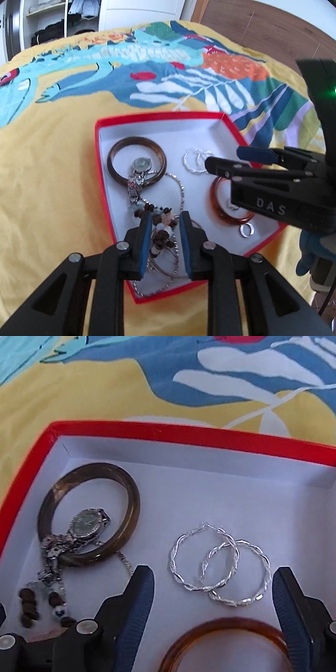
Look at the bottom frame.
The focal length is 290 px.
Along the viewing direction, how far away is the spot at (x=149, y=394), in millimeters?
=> approx. 238 millimeters
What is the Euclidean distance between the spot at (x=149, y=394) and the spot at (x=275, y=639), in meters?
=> approx. 0.212 meters
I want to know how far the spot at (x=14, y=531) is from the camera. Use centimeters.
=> approx. 17.5 centimeters
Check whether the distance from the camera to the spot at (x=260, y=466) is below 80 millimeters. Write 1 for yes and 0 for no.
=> 0
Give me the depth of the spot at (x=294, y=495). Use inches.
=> approx. 6.5 inches
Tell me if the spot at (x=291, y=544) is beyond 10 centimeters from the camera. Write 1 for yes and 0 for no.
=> 1
